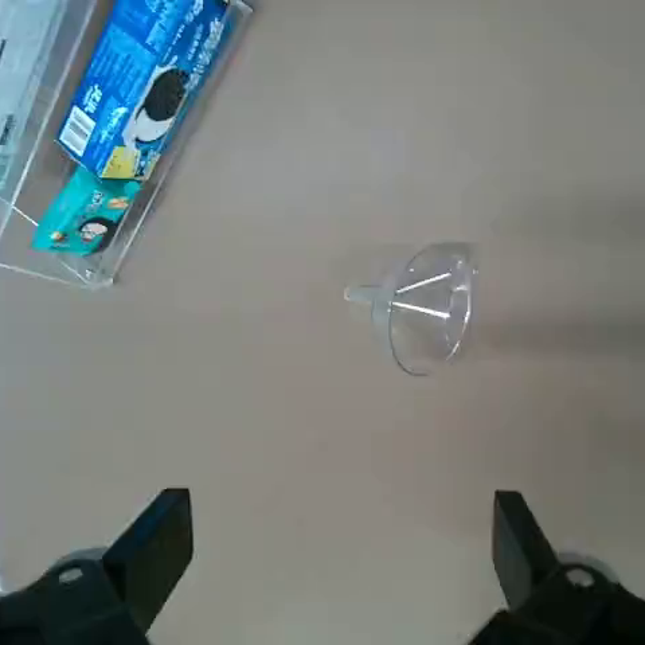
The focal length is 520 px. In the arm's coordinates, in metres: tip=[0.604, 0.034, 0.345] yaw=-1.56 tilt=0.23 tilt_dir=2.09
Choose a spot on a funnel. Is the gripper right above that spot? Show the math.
Funnel: pixel (425, 313)
Where the gripper would land: (445, 297)
Gap right in the picture ≈ -0.018 m
Gap up in the picture ≈ -0.016 m
Picture right, in the arm's axes = (cos(yaw), sin(yaw)) = (cos(-1.56), sin(-1.56)) = (0.011, -1.000)
Picture up, in the arm's axes = (-sin(yaw), cos(yaw)) = (1.000, 0.011)
Move = gap right × picture right + gap up × picture up = -0.018 × (0.011, -1.000) + (-0.016) × (1.000, 0.011) = (-0.016, 0.018) m
Target = tip + move = (0.604, 0.034) + (-0.016, 0.018) = (0.588, 0.052) m
Distance to move = √((-0.016)² + 0.018²) = 0.024 m
Lined up (within 0.02 m)? 0.024 ≥ 0.02, so no
